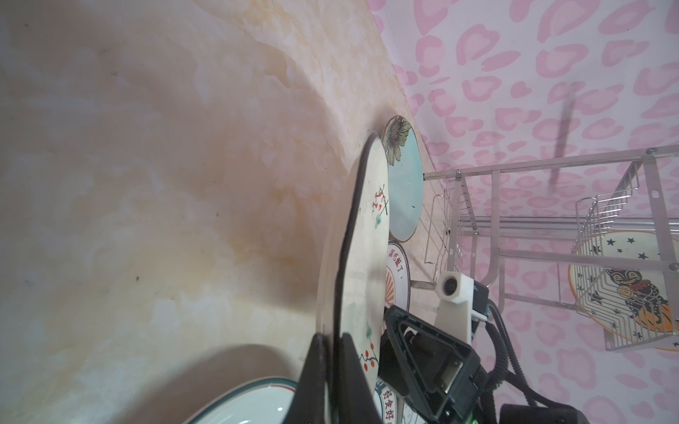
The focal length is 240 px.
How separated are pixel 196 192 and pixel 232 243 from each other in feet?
0.14

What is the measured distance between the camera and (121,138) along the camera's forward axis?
0.429 feet

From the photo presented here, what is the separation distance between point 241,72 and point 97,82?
0.300ft

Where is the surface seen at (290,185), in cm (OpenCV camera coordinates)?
(-3.9, -2.4, 23.0)

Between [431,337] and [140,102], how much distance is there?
0.28 m

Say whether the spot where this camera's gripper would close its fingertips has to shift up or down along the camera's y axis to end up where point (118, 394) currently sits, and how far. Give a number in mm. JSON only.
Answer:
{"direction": "down", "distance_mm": 43}

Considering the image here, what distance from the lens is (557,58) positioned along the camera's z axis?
0.39 metres

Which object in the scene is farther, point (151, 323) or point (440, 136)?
point (440, 136)

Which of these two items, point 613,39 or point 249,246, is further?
point 613,39

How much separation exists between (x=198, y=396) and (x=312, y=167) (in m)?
0.20

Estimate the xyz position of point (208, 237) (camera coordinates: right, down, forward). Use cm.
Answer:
(-8.6, 1.7, 16.8)

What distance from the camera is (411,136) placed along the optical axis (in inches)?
17.44

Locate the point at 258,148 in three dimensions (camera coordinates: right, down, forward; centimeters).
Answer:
(-6.1, -5.0, 20.1)

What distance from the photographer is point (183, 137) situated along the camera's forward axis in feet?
0.51

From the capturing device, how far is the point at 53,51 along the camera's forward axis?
112 mm

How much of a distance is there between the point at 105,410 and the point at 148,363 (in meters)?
0.02

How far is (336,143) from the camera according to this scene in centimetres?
28.9

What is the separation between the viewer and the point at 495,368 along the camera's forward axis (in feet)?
0.74

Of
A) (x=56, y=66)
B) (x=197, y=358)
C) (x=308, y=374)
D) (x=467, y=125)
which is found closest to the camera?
(x=308, y=374)

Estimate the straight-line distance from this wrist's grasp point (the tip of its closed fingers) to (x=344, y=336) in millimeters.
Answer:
11

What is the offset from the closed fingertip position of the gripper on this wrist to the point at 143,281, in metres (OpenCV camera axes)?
(-0.108, -0.013, 0.044)

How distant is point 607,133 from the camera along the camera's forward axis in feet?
1.57

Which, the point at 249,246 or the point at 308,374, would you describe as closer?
the point at 308,374

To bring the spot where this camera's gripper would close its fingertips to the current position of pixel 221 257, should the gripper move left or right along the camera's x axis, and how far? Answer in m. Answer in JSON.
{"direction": "left", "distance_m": 0.080}

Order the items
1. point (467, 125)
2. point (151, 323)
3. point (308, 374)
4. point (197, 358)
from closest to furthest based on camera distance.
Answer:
point (308, 374) → point (151, 323) → point (197, 358) → point (467, 125)

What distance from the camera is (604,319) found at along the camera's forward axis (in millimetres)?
475

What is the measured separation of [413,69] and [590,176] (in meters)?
0.52
